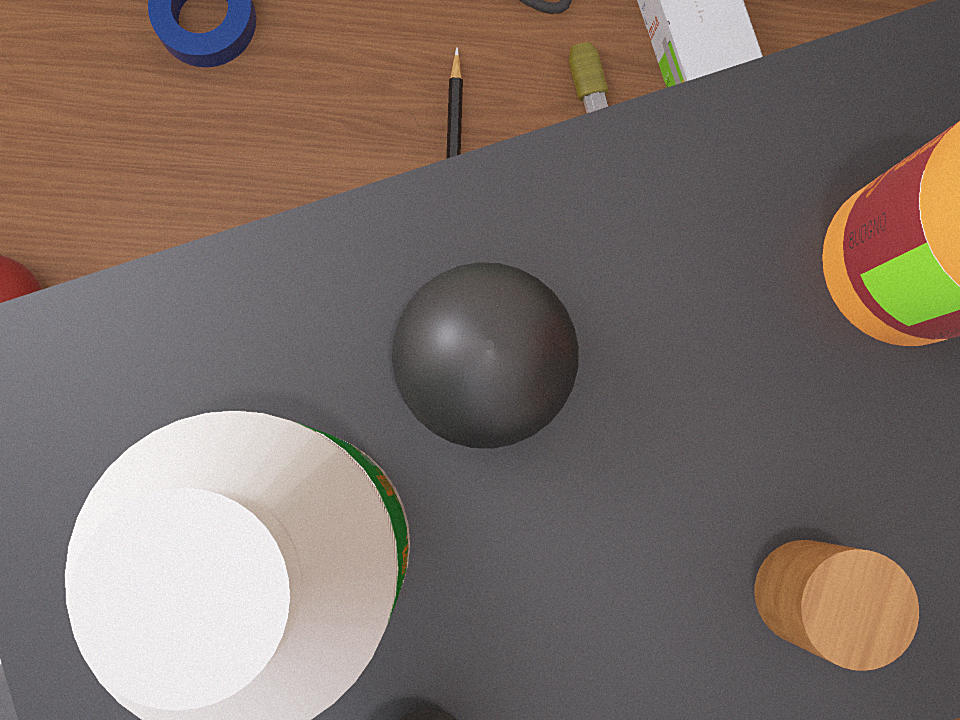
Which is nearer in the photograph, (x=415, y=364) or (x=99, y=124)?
(x=415, y=364)

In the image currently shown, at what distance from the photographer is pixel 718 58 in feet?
2.016

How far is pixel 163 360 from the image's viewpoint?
27.8cm

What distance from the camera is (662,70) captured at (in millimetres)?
652

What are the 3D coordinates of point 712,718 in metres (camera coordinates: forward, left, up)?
(0.273, -0.056, -0.087)

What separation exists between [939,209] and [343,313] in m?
0.139

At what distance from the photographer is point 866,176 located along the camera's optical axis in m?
0.288

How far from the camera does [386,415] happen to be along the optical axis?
278 millimetres

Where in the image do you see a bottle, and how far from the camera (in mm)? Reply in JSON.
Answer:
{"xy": [235, 569], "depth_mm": 155}

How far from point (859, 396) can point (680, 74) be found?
379 millimetres

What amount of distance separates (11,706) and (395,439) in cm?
39.6

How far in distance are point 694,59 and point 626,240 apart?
14.36 inches

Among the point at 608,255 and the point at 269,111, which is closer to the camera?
the point at 608,255

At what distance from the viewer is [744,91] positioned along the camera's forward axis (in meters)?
0.289

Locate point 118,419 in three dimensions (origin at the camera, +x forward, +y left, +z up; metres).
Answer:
(0.276, 0.089, -0.015)

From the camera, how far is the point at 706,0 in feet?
2.027

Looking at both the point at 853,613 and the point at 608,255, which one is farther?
the point at 608,255

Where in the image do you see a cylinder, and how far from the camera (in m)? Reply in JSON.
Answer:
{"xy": [838, 603], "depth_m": 0.240}

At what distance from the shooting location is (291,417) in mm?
277
